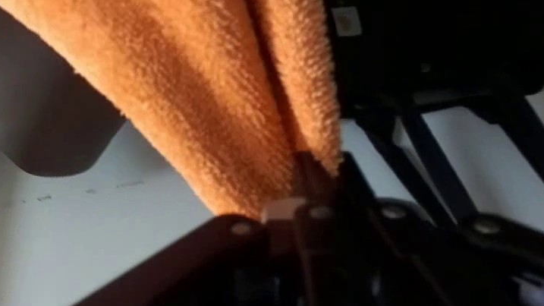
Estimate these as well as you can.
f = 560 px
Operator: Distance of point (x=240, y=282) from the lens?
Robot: Point (x=240, y=282) is at a depth of 12 centimetres.
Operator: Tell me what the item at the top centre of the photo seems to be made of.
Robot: It seems to be made of a fuzzy fabric, like terry cloth.
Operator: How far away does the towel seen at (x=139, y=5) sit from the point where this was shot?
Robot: The camera's distance to the towel seen at (x=139, y=5) comes out to 17 centimetres.
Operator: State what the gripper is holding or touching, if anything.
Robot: The gripper appears to be pinching the lower end of an orange towel.
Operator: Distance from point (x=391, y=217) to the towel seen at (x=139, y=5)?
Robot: From the towel seen at (x=139, y=5) to point (x=391, y=217) it is 10 centimetres.
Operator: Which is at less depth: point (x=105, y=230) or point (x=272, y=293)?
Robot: Comparing point (x=105, y=230) with point (x=272, y=293), the nearer to the camera is point (x=272, y=293).
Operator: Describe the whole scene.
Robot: An orange, fuzzy cloth hangs down to the dark jaws of a gripper at the bottom of the view. Behind it is a pale surface, with a dark rounded shape on the left and black bars and a black object on the right. The picture is somewhat blurry and dim.
